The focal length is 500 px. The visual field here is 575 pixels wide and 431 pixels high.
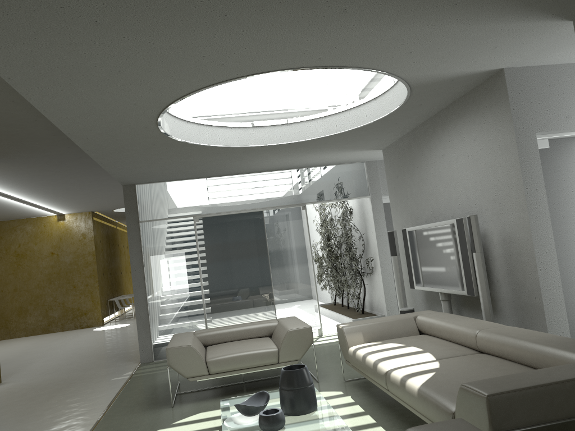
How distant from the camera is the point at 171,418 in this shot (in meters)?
4.48

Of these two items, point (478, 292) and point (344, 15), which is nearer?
point (344, 15)

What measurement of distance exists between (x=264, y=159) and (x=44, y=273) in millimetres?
9886

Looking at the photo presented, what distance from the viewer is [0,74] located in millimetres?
3191

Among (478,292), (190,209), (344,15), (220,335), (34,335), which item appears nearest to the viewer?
(344,15)

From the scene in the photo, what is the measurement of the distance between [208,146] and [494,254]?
3.33 meters

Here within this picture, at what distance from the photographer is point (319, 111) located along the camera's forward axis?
5.95m

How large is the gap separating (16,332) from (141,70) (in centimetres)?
1294

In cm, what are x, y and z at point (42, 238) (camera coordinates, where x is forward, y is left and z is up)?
(1412, 693, -64)

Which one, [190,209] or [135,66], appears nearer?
[135,66]

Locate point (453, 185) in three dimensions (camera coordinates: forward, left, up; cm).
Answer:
(544, -182, 33)

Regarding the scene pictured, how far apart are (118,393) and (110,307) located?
10431 mm

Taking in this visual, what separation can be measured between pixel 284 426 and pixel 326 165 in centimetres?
538

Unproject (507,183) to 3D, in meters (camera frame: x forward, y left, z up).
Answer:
(4.49, -1.98, 0.29)

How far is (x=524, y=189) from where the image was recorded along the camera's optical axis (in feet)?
14.0

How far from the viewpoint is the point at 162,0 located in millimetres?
2563

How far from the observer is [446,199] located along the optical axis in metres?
5.65

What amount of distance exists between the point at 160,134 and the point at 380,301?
4840mm

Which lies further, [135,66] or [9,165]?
[9,165]

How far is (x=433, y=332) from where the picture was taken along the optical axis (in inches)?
176

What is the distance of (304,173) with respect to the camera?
809 centimetres

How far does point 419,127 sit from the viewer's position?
6.13 metres

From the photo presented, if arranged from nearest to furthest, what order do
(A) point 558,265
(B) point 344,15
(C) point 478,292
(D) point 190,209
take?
(B) point 344,15
(A) point 558,265
(C) point 478,292
(D) point 190,209
